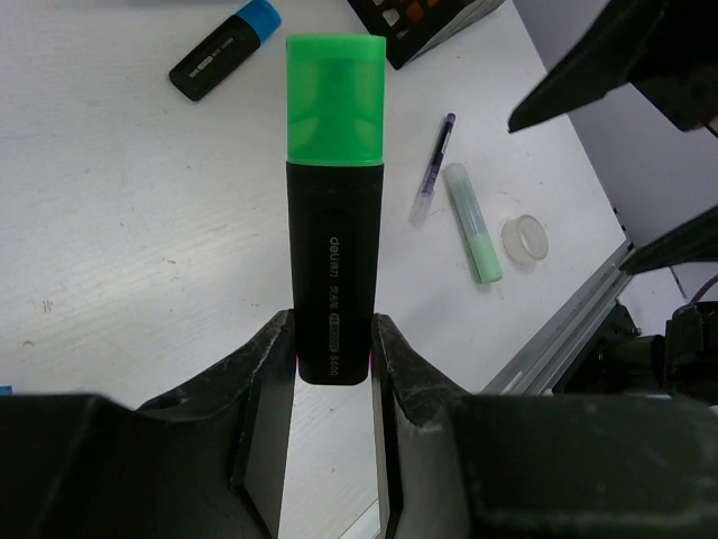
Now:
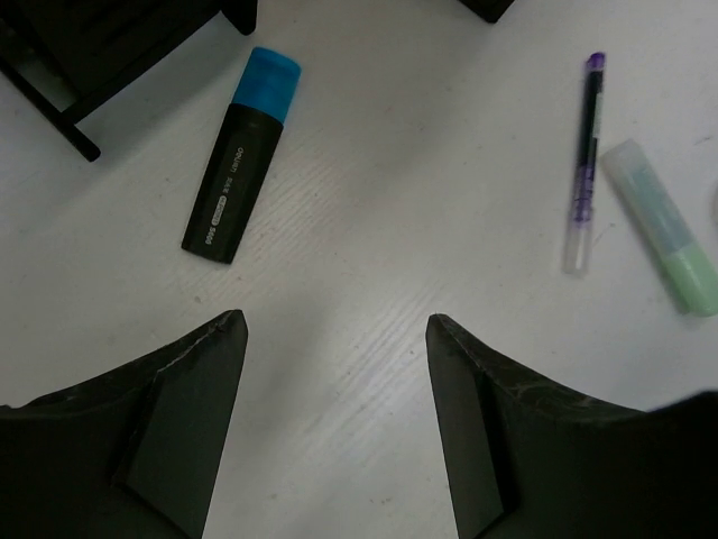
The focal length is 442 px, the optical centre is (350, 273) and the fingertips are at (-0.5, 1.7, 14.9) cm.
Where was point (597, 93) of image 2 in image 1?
[447, 132]
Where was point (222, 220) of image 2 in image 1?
[205, 69]
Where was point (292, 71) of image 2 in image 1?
[275, 20]
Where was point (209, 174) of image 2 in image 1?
[204, 43]
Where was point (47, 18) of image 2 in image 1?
out of view
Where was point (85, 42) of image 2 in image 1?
out of view
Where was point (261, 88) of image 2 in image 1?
[255, 16]
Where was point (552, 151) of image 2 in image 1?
[416, 150]
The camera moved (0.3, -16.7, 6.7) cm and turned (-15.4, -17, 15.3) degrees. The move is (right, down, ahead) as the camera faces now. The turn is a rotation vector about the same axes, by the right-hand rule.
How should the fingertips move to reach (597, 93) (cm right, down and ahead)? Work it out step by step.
Same point in image 1: (447, 132)
Lens distortion: small
With the camera's turn undone = (447, 132) rotated by (15.4, 17, -15.3) degrees = (553, -90)
Parallax in y = -90 − 93 = -183 px
Pixels from centre = -90 − 273 = -363 px
Depth = (focal length × move down − pixels from centre × move ahead) / parallax = (442 × (-16.7) − (-363) × 6.7) / (-183) = (-7381.4 − (-2432.1)) / (-183) = -4949.3 / (-183) = 27.0 cm
Right of the camera ≈ 15.3 cm
Down from the camera ≈ -11.1 cm
From the fingertips = (right, down, depth) − fingertips = (15.3, -11.1, 27.0) − (-0.5, 1.7, 14.9) = (15.8, -12.8, 12.1) cm
If I closed now, would that point be between the fingertips? no
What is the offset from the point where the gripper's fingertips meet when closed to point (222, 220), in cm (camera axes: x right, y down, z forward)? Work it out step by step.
Same point in image 1: (205, 69)
Lens distortion: small
With the camera's turn undone = (205, 69) rotated by (15.4, 17, -15.3) degrees = (260, -40)
Parallax in y = -40 − 220 = -260 px
Pixels from centre = -40 − 273 = -313 px
Depth = (focal length × move down − pixels from centre × move ahead) / parallax = (442 × (-16.7) − (-313) × 6.7) / (-260) = (-7381.4 − (-2097.1)) / (-260) = -5284.3 / (-260) = 20.3 cm
Right of the camera = (x − centre x) × depth / focal length = (222 − 350) × 20.3 / 442 = -5.9 cm
Down from the camera = (y − centre y) × depth / focal length = (220 − 273) × 20.3 / 442 = -2.4 cm
From the fingertips = (right, down, depth) − fingertips = (-5.9, -2.4, 20.3) − (-0.5, 1.7, 14.9) = (-5.4, -4.1, 5.4) cm
If I closed now, would that point be between the fingertips? no
